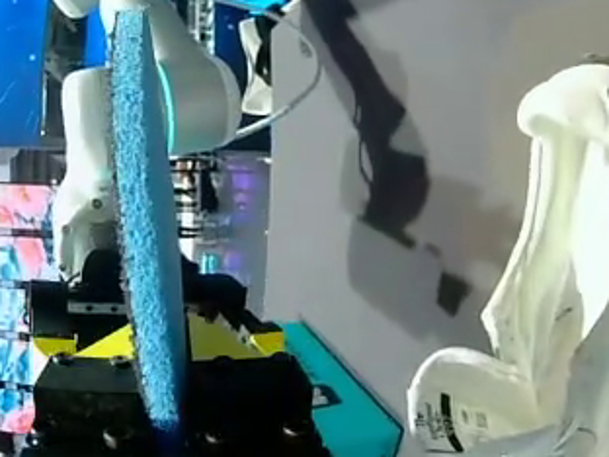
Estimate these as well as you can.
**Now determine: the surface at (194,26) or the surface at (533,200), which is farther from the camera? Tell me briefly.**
That's the surface at (194,26).

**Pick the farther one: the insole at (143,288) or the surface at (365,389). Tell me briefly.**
The surface at (365,389) is more distant.

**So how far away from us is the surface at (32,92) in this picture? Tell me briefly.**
That's 1.798 m.

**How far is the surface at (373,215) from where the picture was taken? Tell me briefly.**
I'd say 0.534 m.

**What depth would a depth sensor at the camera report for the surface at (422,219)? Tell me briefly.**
Approximately 0.435 m.

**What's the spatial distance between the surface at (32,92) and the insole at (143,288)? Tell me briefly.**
2.362 m

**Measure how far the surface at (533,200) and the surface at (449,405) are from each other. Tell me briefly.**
Best guess: 0.109 m.

